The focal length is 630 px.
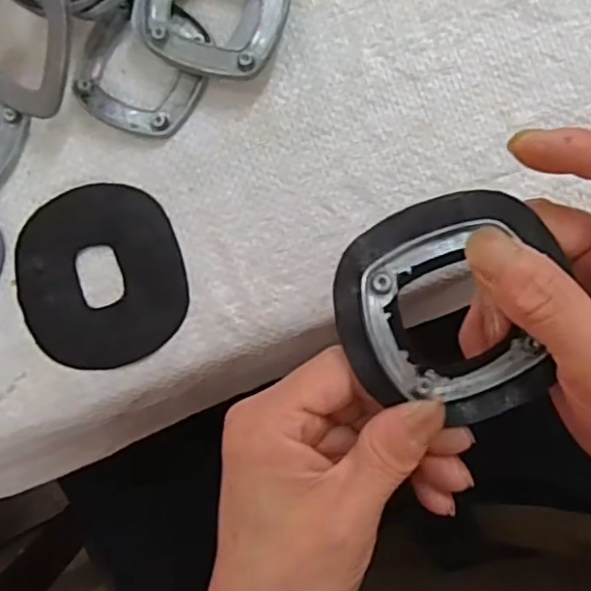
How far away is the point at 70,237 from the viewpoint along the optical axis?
0.295 meters

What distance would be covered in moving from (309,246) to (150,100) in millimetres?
100

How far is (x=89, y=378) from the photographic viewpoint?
29.5 centimetres

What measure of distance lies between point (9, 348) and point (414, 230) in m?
0.197

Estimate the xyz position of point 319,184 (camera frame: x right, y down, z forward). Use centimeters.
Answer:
(1.1, -5.1, 28.4)

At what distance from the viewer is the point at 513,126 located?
0.273m

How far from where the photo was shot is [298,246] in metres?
0.285

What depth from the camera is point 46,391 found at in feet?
0.976

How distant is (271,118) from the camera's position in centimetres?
28.6

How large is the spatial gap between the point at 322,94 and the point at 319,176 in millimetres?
37

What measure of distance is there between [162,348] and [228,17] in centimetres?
15.5

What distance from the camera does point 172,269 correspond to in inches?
11.39

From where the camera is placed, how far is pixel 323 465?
220 millimetres

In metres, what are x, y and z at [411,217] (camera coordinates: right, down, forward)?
(0.042, -0.028, 0.223)

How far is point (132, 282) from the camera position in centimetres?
29.2

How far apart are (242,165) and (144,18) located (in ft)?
0.249

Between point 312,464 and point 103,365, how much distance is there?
12.3cm

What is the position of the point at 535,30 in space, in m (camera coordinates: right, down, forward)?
(0.106, -0.118, 0.271)
